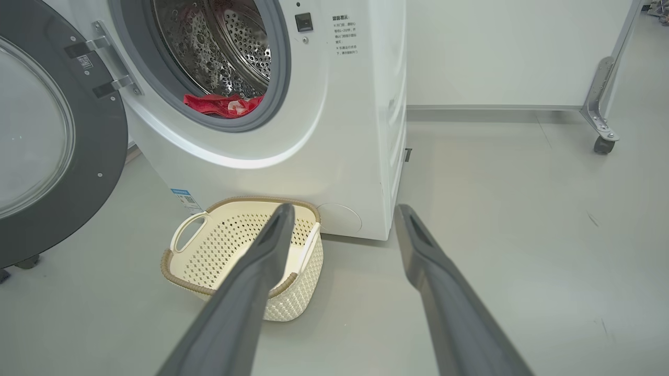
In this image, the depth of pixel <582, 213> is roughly 55.0 cm.
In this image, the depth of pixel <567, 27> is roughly 64.8 cm.
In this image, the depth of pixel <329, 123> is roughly 41.5 cm.
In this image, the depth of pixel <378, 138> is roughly 41.2 cm.
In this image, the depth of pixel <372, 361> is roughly 41.5 cm.
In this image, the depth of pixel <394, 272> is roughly 53.2 cm.
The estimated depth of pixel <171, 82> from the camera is 49.3 cm.
